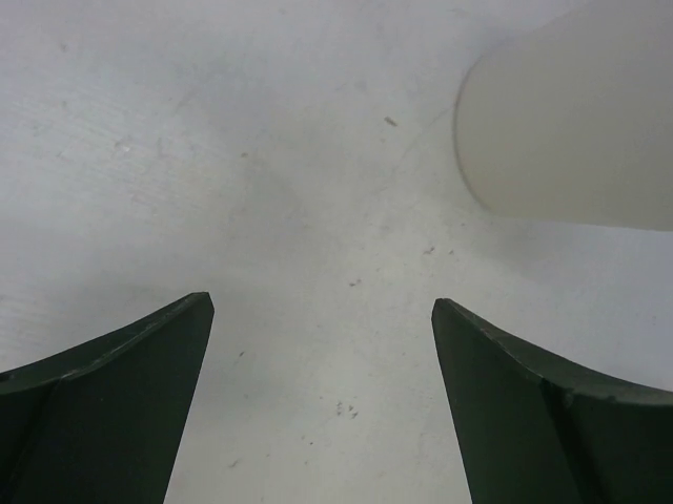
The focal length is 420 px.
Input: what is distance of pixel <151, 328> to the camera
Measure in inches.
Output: 4.2 in
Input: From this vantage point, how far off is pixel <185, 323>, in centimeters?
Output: 12.6 cm
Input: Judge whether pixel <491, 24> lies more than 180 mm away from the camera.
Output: yes
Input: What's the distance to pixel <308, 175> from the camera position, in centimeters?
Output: 29.6 cm
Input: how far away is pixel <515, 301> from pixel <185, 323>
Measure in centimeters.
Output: 38.3 cm
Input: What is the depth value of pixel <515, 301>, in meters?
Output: 0.428 m
